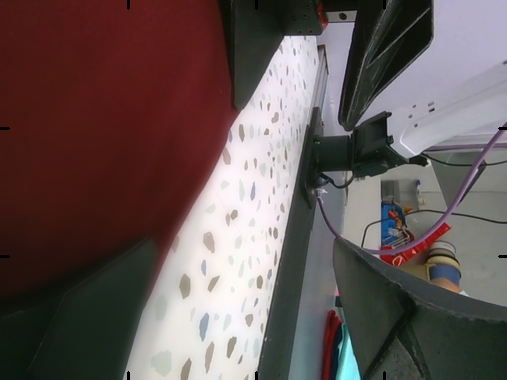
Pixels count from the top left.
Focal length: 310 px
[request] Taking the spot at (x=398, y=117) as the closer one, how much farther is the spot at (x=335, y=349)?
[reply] Approx. 7.4 inches.
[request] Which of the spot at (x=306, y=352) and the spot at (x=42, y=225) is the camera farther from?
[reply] The spot at (x=306, y=352).
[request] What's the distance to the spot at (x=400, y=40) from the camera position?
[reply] Approx. 7.4 inches.
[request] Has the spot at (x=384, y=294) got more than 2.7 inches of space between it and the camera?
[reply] Yes.
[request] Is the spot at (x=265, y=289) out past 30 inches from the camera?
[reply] No.
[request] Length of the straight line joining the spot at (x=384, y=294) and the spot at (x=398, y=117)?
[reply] Approx. 16.8 inches.
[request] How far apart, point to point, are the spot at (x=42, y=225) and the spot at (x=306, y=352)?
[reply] Approx. 19.4 inches.
